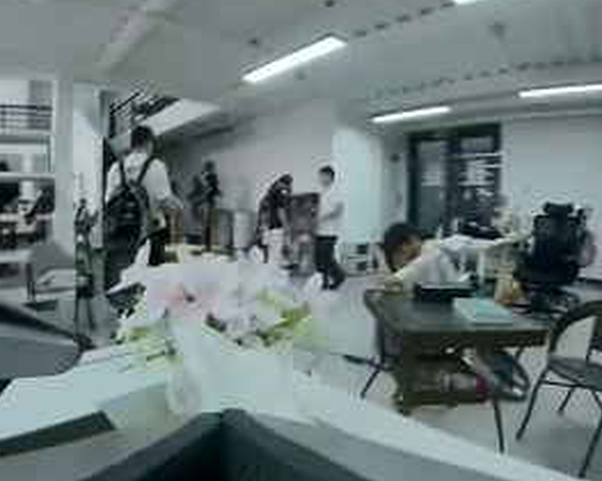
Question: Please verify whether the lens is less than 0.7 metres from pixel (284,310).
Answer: Yes

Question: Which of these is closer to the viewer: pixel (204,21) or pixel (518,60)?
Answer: Pixel (204,21)

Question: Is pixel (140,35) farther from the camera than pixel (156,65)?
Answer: No

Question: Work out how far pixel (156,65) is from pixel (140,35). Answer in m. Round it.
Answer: Approximately 0.8 metres

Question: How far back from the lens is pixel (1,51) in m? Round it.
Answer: Approximately 2.4 metres

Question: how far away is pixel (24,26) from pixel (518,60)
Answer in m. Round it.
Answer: Approximately 5.0 metres

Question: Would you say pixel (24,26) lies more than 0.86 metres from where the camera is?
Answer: Yes

